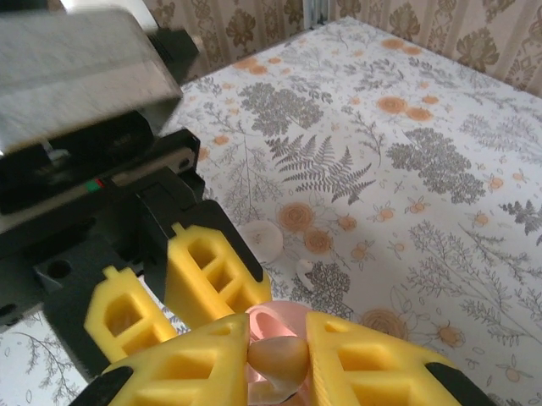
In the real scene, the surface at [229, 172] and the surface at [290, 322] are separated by thirteen inches, point to point.
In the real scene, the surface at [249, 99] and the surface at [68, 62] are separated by nineteen inches, point to point.
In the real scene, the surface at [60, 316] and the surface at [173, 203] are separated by two inches, point to point.
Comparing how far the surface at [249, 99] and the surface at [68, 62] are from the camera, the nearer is the surface at [68, 62].
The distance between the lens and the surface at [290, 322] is four inches.
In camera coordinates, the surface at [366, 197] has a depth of fifteen inches.
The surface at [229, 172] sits seventeen inches from the camera.
